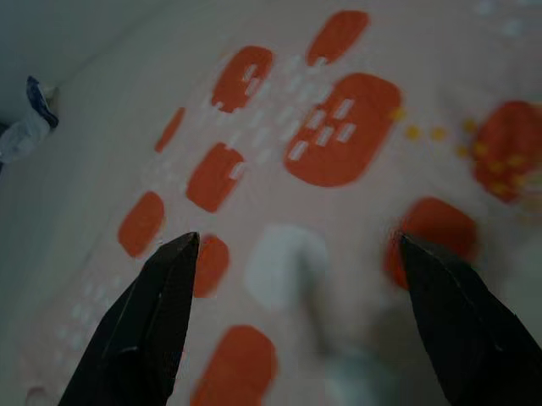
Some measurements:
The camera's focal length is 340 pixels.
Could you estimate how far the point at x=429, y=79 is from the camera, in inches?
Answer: 9.7 in
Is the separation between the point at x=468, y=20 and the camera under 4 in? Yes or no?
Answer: No
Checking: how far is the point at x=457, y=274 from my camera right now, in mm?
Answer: 82 mm
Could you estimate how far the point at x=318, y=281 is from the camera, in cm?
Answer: 22.5 cm
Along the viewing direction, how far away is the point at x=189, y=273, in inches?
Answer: 4.0 in
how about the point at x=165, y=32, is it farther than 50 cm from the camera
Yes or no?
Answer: Yes
